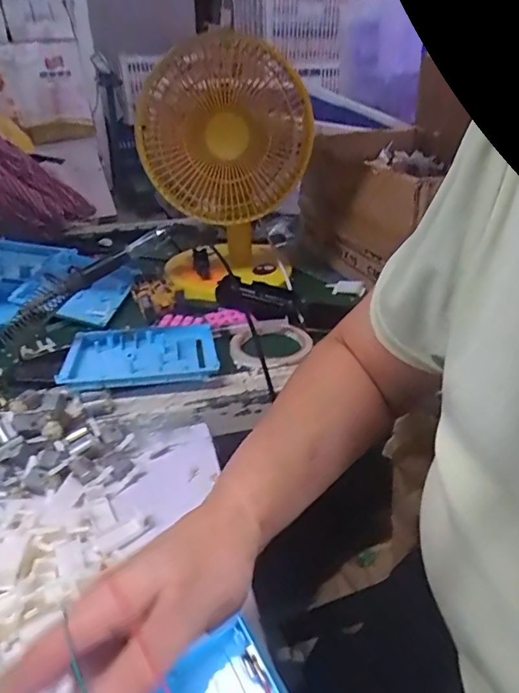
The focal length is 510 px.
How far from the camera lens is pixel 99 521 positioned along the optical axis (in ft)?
1.336

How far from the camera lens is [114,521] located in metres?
0.407

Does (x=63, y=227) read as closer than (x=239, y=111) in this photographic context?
No

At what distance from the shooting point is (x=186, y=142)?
0.636 metres

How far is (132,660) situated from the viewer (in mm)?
210

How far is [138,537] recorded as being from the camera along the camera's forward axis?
1.311ft

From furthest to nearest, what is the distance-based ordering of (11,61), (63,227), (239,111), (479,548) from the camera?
(11,61) → (63,227) → (239,111) → (479,548)

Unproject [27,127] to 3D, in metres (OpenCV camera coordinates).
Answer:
(-0.678, -0.639, 1.495)

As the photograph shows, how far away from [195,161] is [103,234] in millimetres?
390

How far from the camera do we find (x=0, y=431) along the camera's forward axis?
45.7cm

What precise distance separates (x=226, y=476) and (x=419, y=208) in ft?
1.447

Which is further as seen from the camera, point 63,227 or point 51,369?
point 63,227

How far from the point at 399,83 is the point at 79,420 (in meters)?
1.696

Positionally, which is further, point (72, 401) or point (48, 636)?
point (72, 401)

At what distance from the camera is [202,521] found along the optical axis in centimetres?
25.9

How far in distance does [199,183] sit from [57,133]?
4.255ft

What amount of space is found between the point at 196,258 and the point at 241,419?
340mm

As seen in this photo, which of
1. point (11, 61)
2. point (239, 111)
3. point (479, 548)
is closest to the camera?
point (479, 548)

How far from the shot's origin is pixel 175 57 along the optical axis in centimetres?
64.2

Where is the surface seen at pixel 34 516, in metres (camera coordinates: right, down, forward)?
(-0.173, 0.131, 0.394)

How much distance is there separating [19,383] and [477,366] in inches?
18.56

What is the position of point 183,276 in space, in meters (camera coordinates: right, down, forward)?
(-0.110, -0.101, 0.742)

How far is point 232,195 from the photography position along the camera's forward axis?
2.174ft
